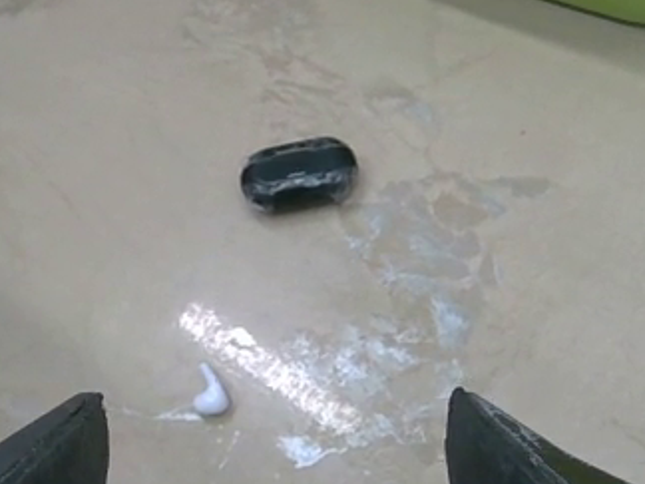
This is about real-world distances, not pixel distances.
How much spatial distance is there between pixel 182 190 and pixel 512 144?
0.640 ft

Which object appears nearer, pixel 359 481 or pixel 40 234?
pixel 359 481

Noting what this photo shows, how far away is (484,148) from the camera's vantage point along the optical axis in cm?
45.7

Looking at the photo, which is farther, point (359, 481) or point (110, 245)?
point (110, 245)

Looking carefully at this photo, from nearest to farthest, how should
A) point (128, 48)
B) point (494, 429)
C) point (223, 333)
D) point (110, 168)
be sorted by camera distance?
point (494, 429) < point (223, 333) < point (110, 168) < point (128, 48)

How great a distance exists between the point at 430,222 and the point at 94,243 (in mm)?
200

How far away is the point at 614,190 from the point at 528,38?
4.52 inches

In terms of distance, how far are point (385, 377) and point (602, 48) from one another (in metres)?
0.24

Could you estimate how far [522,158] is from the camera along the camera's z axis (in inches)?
17.73

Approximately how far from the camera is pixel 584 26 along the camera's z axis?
48.6 cm

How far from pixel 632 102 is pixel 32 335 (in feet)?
1.21

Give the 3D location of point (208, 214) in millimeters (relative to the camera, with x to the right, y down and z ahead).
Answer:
(-68, -16, 466)

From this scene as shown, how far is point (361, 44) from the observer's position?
508 millimetres

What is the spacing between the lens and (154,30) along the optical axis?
1.786ft

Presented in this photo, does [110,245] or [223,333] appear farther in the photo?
[110,245]

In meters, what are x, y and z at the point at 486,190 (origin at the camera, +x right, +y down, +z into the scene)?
(0.090, -0.028, 0.444)

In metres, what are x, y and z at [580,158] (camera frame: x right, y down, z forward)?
(0.141, -0.045, 0.444)

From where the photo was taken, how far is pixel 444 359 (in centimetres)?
40.1

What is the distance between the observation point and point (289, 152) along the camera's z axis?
0.45 m

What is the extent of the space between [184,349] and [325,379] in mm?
82

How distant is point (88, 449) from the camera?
12.8cm

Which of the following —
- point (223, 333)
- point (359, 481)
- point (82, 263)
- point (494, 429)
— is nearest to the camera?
point (494, 429)

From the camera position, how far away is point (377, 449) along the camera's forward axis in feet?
1.26
